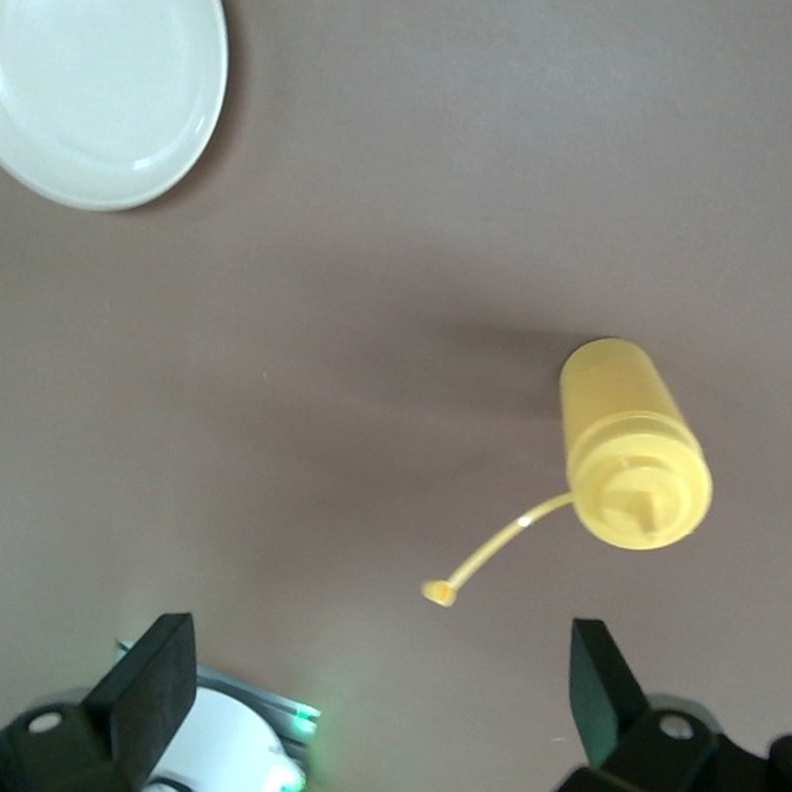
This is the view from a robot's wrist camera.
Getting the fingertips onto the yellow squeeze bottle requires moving 0.102 meters right, 0.025 meters up and 0.122 meters forward.
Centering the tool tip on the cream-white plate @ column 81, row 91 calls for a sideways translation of 0.220 meters left.
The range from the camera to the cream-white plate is 0.422 meters.
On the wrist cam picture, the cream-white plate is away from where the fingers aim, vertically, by 0.233 meters up.
